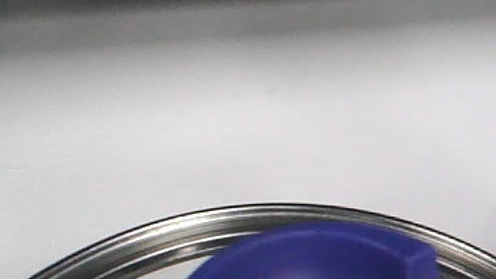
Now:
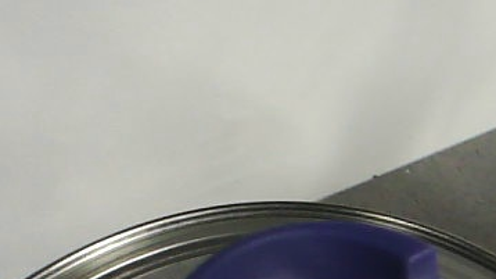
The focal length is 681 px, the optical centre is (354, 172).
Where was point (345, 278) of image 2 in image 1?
moved
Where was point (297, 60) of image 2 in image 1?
out of view
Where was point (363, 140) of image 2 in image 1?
out of view
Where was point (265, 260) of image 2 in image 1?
moved
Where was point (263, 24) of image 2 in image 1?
out of view
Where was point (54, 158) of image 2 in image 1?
out of view
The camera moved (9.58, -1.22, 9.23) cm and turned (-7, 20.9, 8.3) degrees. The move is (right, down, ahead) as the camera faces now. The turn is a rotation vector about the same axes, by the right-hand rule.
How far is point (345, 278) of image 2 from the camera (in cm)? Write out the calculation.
In image 1: it moved, so can't triangulate
Depth by eye ≈ 11.6 cm
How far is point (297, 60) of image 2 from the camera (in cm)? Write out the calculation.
In image 1: out of view, so can't triangulate
Depth by eye ≈ 43.9 cm
